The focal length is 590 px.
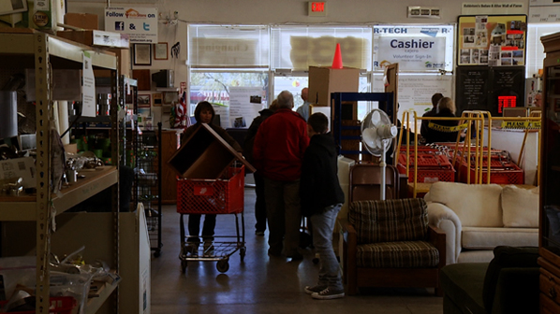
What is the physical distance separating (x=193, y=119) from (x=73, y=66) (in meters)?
9.25

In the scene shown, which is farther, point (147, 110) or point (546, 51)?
point (147, 110)

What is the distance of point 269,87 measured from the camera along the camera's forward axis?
11945 mm

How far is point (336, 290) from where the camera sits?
16.2 feet

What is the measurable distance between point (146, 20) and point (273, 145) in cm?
611

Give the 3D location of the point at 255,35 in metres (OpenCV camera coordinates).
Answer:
(-0.50, -2.43, 11.80)

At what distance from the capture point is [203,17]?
11.6 m

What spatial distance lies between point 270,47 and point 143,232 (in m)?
9.17

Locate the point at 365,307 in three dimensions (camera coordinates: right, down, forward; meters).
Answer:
(0.69, 1.22, 4.76)

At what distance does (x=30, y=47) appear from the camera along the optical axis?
1877 millimetres

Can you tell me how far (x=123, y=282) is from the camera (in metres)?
2.94

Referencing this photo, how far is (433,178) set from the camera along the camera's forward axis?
23.0ft

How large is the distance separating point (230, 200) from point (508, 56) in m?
8.40

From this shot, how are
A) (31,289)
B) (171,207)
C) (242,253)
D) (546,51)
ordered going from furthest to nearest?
(171,207)
(242,253)
(546,51)
(31,289)

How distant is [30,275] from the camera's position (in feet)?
7.48

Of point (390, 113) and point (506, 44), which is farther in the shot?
point (506, 44)

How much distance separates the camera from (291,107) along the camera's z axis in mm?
6390

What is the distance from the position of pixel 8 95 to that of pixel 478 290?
2.73 m

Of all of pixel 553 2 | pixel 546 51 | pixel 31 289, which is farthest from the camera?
pixel 553 2

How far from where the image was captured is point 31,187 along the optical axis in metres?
2.05

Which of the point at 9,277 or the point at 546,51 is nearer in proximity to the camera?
the point at 9,277

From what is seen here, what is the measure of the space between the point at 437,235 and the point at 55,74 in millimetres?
3489

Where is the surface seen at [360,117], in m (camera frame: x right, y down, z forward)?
(1.70, -0.84, 12.48)
